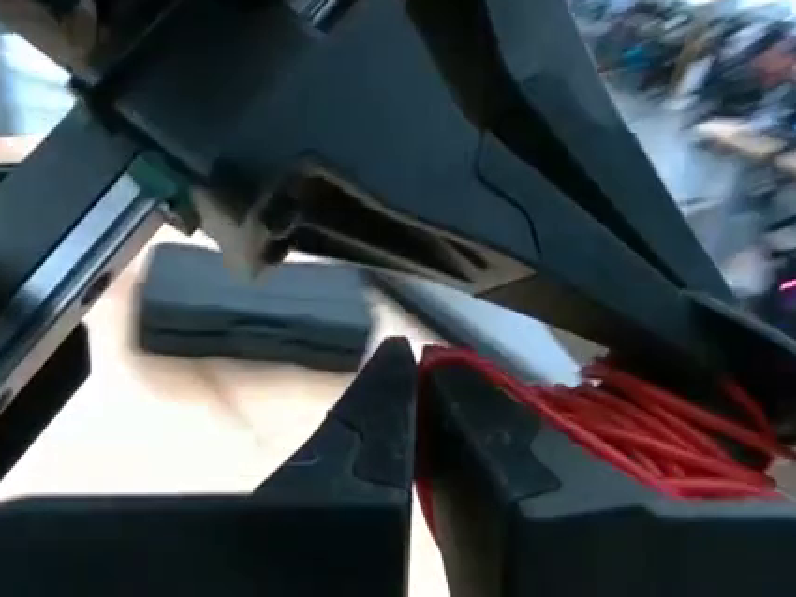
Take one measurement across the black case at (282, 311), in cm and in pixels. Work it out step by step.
Actual span ≈ 14.8 cm
Edge pixels: (140, 296), (371, 321)
Span in the image = √((371 − 140)² + (321 − 296)²) = 232 px
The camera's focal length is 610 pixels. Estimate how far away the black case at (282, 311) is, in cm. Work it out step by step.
Distance from the camera = focal length × actual span / span in the image = 610 × 14.8 / 232 = 38.9 cm
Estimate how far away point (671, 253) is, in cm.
8.3
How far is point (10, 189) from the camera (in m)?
0.076
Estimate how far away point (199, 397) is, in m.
0.362
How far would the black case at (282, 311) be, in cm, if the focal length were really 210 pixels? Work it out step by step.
Distance from the camera = focal length × actual span / span in the image = 210 × 14.8 / 232 = 13.4 cm
